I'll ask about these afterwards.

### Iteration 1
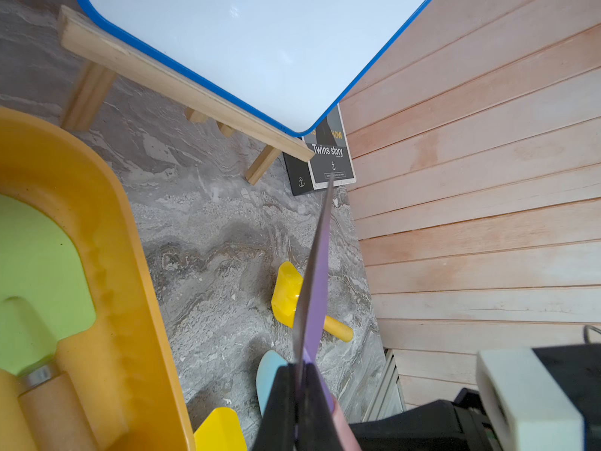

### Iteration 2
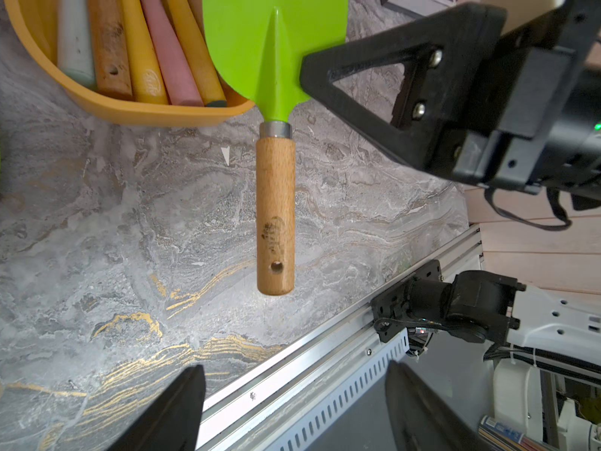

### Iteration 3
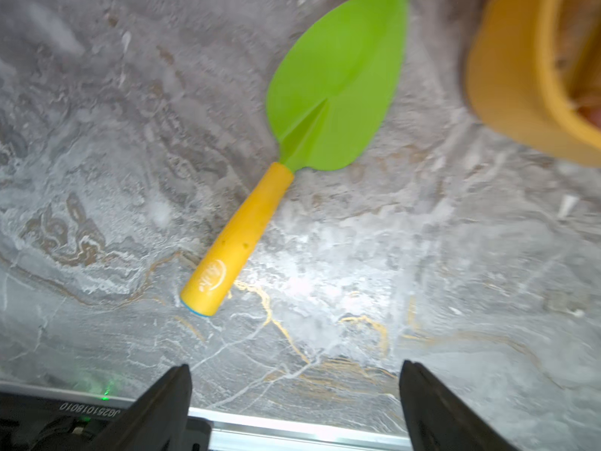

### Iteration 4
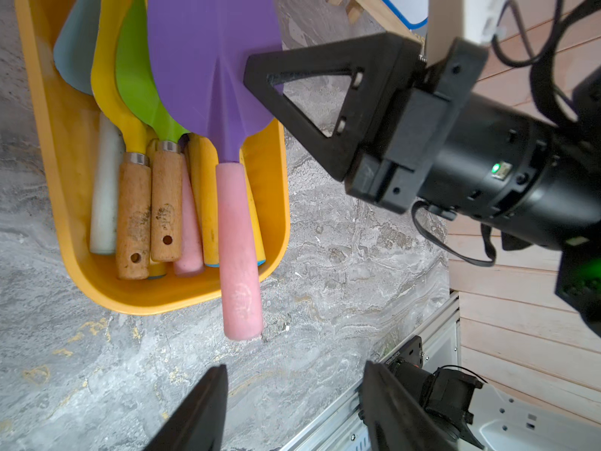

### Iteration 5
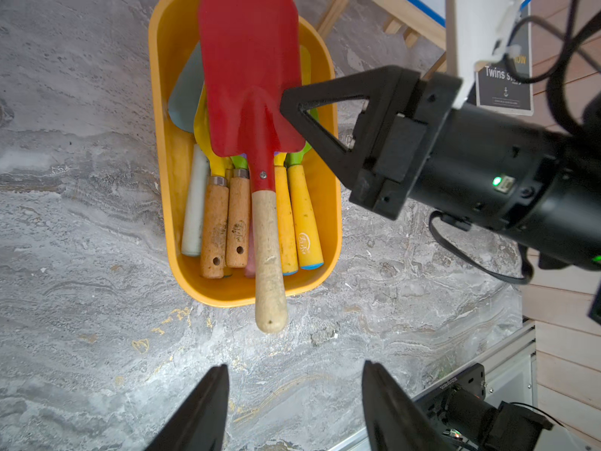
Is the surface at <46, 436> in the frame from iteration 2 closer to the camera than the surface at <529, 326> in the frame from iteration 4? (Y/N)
Y

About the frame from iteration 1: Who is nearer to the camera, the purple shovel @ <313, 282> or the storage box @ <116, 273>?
purple shovel

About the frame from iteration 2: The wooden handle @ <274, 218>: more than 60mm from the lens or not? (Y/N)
Y

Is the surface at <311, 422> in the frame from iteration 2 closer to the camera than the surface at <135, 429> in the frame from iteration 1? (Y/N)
N

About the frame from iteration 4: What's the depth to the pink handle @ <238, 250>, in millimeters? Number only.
147

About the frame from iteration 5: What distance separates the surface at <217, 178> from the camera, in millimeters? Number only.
234

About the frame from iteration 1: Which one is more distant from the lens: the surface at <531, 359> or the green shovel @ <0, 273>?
green shovel @ <0, 273>

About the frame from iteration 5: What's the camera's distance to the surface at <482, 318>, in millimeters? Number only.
495

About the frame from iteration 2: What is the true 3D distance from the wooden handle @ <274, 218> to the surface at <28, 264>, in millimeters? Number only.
194

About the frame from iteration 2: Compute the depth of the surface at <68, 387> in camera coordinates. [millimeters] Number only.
189

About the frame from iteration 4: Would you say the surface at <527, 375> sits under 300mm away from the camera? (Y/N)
N

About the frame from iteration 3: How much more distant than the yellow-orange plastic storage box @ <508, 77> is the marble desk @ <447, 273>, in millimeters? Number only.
67

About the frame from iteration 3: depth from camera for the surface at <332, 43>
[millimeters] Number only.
151

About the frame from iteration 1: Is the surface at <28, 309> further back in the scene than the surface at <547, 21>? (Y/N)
N

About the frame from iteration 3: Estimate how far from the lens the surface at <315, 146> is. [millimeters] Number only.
166

